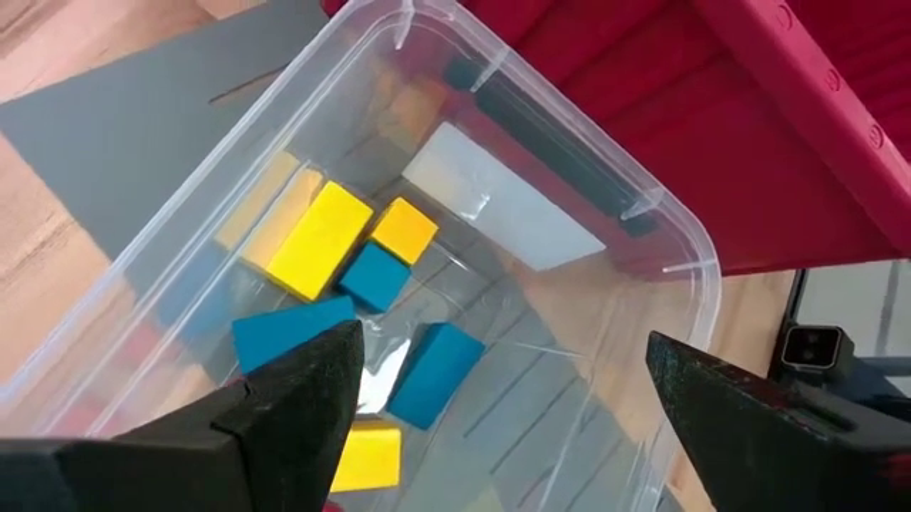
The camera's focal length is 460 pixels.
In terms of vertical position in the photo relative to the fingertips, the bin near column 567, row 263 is further up.
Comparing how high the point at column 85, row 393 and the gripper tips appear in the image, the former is lower.
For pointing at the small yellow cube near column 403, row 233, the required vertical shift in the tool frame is down.
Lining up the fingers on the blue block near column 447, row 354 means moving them 18 millimeters left and 103 millimeters down.
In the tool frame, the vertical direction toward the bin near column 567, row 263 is down.
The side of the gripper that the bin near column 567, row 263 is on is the right.
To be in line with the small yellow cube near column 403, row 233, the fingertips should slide 45 millimeters left.
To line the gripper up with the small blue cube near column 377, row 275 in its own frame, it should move 59 millimeters left and 45 millimeters down.
